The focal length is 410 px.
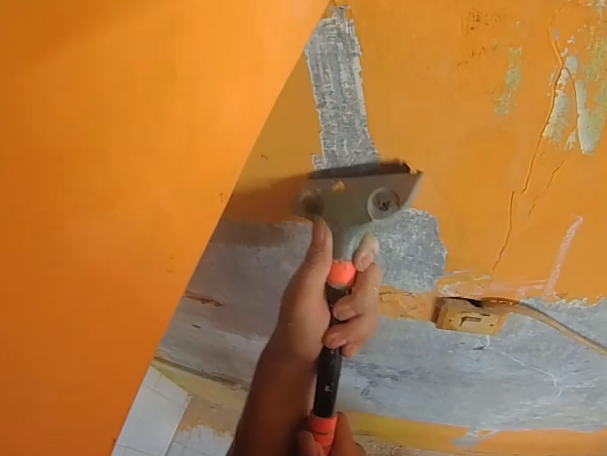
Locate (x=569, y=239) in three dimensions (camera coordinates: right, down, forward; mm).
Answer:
(227, 14, 299)

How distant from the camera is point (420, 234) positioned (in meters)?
0.353

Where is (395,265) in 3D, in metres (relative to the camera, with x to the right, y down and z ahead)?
(0.092, 0.038, 0.407)

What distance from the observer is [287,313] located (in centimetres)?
30.4

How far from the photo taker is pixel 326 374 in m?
0.321

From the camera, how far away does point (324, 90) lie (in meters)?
0.253

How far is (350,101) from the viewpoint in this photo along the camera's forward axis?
255 millimetres

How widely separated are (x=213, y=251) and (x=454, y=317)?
0.304 metres

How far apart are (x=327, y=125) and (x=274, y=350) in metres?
0.179

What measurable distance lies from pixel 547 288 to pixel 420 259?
0.472 ft

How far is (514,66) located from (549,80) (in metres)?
0.024

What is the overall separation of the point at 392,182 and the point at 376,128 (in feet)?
0.133

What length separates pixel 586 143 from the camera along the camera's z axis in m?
0.221

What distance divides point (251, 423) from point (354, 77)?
0.961 feet

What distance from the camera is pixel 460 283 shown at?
403 millimetres

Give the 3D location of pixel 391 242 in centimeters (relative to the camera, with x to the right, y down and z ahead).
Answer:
(8.1, 1.4, 37.5)

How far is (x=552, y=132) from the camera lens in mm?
223

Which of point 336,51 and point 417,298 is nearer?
point 336,51

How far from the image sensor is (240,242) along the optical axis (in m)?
0.466
